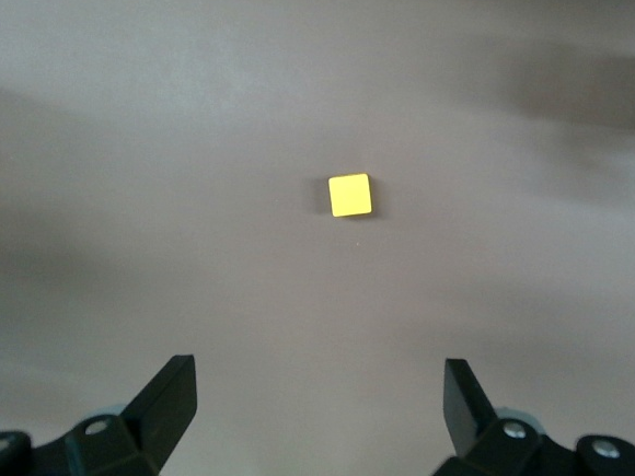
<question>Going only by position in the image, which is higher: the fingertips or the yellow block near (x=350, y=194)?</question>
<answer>The yellow block near (x=350, y=194).</answer>
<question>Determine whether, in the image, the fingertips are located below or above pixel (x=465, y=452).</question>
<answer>Above.</answer>
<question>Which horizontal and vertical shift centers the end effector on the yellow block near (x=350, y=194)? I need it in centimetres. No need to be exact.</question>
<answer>right: 1, then up: 4</answer>
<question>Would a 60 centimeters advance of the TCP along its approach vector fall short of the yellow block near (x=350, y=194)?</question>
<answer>No.</answer>
